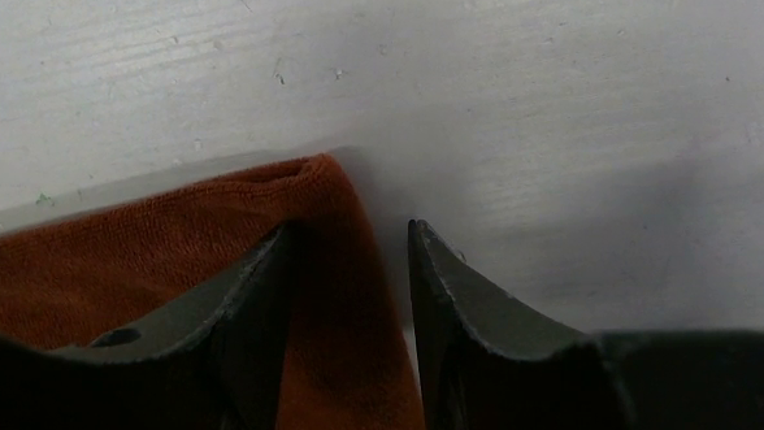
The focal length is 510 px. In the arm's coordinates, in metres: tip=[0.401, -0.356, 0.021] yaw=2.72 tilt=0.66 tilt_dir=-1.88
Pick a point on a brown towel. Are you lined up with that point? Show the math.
Brown towel: pixel (56, 285)
Where the gripper would land if lowered straight down: (353, 229)
Offset right in the image ≈ -0.093 m
Offset up in the image ≈ -0.021 m
Image right, in the arm's axes = (cos(yaw), sin(yaw)) = (cos(2.72), sin(2.72)) = (-0.912, 0.409)
Image up, in the arm's axes = (-sin(yaw), cos(yaw)) = (-0.409, -0.912)
Move = offset right · image right + offset up · image up = -0.093 · (-0.912, 0.409) + (-0.021) · (-0.409, -0.912) = (0.093, -0.019) m
Goal = tip + move = (0.401, -0.356) + (0.093, -0.019) = (0.494, -0.375) m
Length of the move = √(0.093² + (-0.019)²) = 0.095 m
Lined up (within 0.02 m)? 0.095 ≥ 0.02, so no
